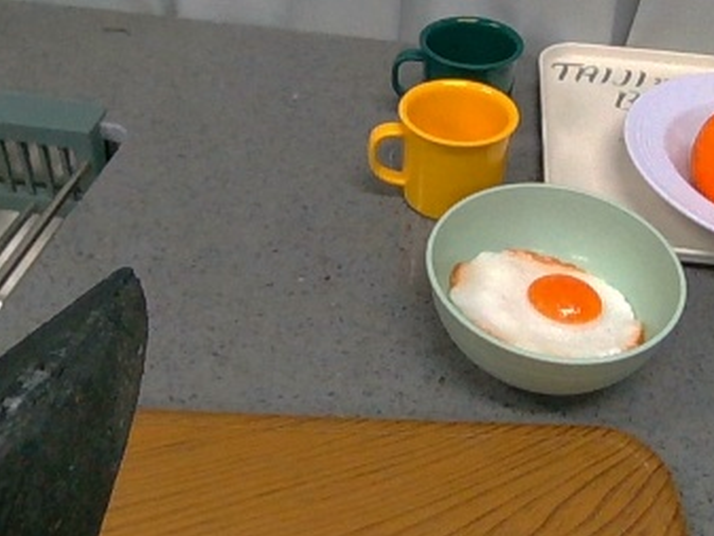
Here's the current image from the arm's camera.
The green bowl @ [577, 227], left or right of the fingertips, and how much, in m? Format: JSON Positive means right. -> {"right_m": 0.084}
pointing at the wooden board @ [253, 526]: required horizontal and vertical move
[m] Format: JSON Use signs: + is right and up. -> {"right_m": -0.077, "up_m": -0.245}
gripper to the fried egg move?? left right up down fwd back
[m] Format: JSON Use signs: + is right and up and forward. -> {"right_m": 0.055, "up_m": -0.232, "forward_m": 0.272}
